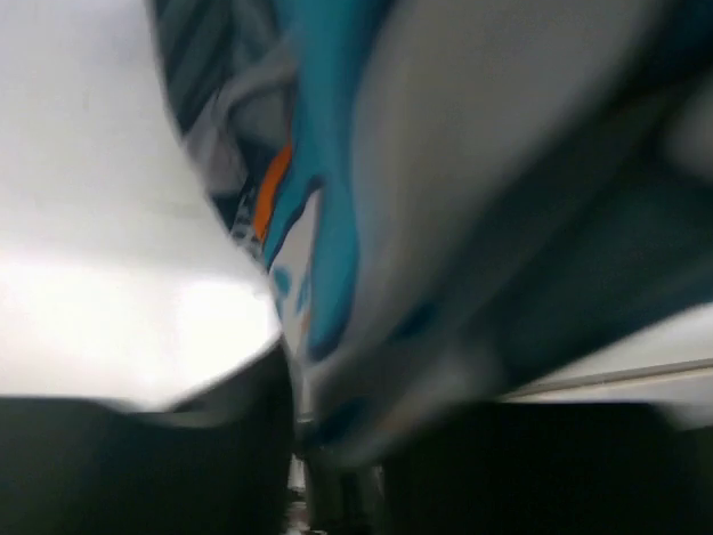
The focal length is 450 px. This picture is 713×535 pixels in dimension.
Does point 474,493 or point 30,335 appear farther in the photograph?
point 30,335

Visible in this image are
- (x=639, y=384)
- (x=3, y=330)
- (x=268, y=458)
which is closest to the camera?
(x=268, y=458)

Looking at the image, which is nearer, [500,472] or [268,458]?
[500,472]

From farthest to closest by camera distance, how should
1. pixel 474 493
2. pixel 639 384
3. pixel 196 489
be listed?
pixel 639 384 → pixel 196 489 → pixel 474 493

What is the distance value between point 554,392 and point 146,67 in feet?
1.233

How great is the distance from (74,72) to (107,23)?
0.012 metres

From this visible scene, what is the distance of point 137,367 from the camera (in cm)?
21.3

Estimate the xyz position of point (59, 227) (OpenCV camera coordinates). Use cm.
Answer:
(-7.6, -1.0, 11.2)

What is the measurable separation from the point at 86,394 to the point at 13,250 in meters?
0.151

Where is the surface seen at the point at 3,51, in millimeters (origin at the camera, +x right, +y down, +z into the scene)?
(-58, -35, 72)

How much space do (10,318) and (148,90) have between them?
115mm

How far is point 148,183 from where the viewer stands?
0.102 m

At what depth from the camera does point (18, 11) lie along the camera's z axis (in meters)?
0.067

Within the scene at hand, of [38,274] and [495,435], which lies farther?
[38,274]

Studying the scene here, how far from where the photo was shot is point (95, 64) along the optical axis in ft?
0.249

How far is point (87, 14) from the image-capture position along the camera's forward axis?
0.069 m

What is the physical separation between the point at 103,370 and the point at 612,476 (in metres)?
0.229

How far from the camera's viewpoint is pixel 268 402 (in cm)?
7.7

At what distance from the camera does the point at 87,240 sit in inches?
4.62

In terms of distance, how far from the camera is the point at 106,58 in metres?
0.076

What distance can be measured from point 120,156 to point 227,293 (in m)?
0.071

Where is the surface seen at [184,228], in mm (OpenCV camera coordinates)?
(-47, -11, 120)

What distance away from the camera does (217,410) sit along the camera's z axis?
69 millimetres
